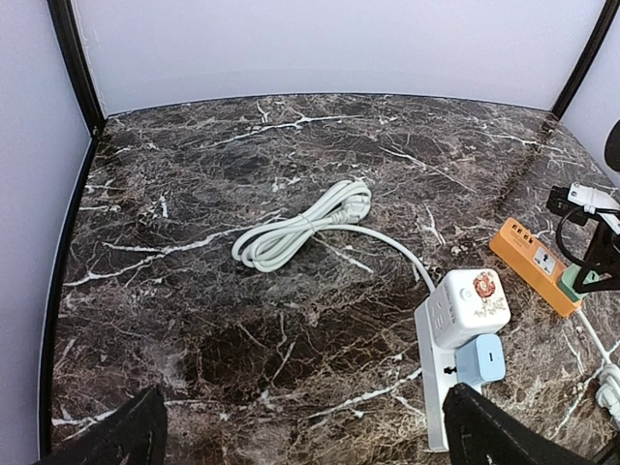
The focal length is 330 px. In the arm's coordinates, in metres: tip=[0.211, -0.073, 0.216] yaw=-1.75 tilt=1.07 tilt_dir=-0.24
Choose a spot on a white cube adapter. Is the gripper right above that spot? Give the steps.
White cube adapter: pixel (470, 305)
Spot straight below the gripper: (285, 435)
Offset right in the picture ~ 0.151 m
Offset up in the picture ~ 0.089 m
Picture right, in the arm's axes = (cos(yaw), sin(yaw)) = (cos(-1.75), sin(-1.75)) = (-0.178, -0.984)
Picture up, in the arm's axes = (-sin(yaw), cos(yaw)) = (0.984, -0.178)
Move = offset right * picture right + offset up * picture up = 0.151 * (-0.178, -0.984) + 0.089 * (0.984, -0.178) = (0.061, -0.164) m
Goal = tip + move = (0.211, -0.073) + (0.061, -0.164) = (0.272, -0.237) m
Distance to move = sqrt(0.061**2 + (-0.164)**2) = 0.175 m
Lined up (within 0.02 m)? 0.175 >= 0.02, so no
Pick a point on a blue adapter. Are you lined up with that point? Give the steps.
Blue adapter: pixel (480, 361)
Spot straight below the gripper: (285, 435)
Offset right in the picture ~ 0.160 m
Offset up in the picture ~ 0.043 m
Picture right, in the arm's axes = (cos(yaw), sin(yaw)) = (cos(-1.75), sin(-1.75)) = (-0.178, -0.984)
Picture up, in the arm's axes = (-sin(yaw), cos(yaw)) = (0.984, -0.178)
Move = offset right * picture right + offset up * picture up = 0.160 * (-0.178, -0.984) + 0.043 * (0.984, -0.178) = (0.014, -0.165) m
Goal = tip + move = (0.211, -0.073) + (0.014, -0.165) = (0.225, -0.238) m
Distance to move = sqrt(0.014**2 + (-0.165)**2) = 0.166 m
Lined up (within 0.02 m)? 0.166 >= 0.02, so no
